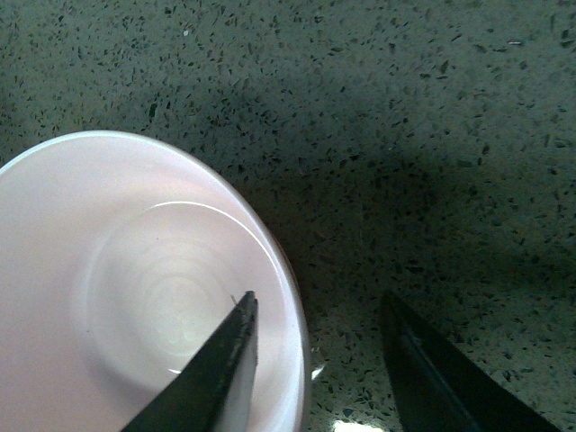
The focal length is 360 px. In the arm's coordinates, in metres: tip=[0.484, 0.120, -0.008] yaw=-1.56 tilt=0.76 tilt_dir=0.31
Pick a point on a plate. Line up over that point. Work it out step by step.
Plate: at (132, 247)
Going straight down, the gripper lands at: (316, 300)
Offset right in the picture ≈ -0.075 m
Offset up in the picture ≈ 0.017 m
Picture right, in the arm's axes = (cos(yaw), sin(yaw)) = (cos(-1.56), sin(-1.56)) = (0.011, -1.000)
Picture up, in the arm's axes = (-sin(yaw), cos(yaw)) = (1.000, 0.011)
Move = offset right · picture right + offset up · picture up = -0.075 · (0.011, -1.000) + 0.017 · (1.000, 0.011) = (0.016, 0.075) m
Target = tip + move = (0.484, 0.120) + (0.016, 0.075) = (0.500, 0.195) m
Length of the move = √(0.016² + 0.075²) = 0.077 m
Lined up before the move (within 0.02 m)? 0.077 ≥ 0.02, so no
